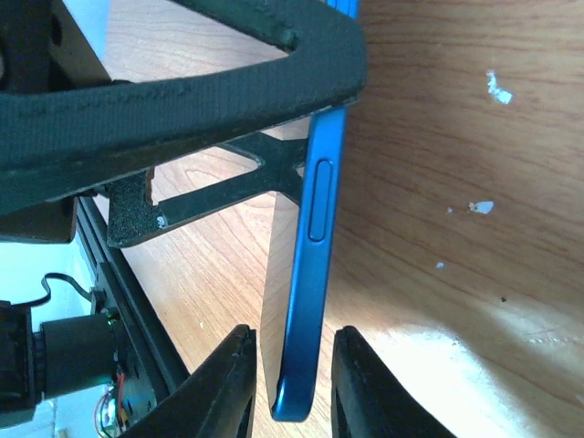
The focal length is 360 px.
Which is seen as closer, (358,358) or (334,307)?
(358,358)

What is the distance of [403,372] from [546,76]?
9.4cm

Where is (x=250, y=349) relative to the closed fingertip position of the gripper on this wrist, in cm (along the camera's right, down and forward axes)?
(-1.1, -0.2, -1.2)

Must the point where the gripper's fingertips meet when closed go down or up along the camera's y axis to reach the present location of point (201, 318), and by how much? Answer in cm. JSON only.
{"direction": "down", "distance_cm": 3.1}

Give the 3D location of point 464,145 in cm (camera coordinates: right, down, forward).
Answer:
(5.0, -2.1, 10.2)

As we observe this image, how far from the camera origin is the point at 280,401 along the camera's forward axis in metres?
0.077

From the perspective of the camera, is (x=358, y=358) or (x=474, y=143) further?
(x=474, y=143)

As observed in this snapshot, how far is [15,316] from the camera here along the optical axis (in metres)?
0.274

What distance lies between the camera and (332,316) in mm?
141

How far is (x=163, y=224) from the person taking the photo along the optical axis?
13.6 cm

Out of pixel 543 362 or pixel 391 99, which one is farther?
pixel 391 99

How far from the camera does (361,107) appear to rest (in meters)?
0.130

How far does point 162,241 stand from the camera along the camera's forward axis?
275 millimetres

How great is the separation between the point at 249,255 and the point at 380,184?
0.282 feet

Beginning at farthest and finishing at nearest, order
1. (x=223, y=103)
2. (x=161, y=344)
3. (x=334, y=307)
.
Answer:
(x=161, y=344) → (x=334, y=307) → (x=223, y=103)

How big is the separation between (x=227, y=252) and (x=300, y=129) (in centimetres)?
8.4

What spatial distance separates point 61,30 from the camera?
99 millimetres

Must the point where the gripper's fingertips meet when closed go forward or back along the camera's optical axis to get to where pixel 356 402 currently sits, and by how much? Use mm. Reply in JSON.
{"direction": "back", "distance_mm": 30}

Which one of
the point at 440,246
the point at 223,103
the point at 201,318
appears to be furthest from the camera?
the point at 201,318

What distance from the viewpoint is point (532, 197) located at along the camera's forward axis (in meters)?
0.089

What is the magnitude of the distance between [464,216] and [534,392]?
0.047 metres

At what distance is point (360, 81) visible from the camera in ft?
0.235

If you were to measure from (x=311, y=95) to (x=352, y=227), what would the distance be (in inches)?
2.89

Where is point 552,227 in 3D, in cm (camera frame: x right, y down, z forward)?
(6.3, 0.3, 8.6)

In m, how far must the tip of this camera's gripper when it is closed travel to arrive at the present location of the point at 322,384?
0.062

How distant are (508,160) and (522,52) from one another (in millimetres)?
27

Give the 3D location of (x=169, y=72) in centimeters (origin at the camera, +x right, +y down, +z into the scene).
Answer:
(-9.2, -10.9, 26.7)
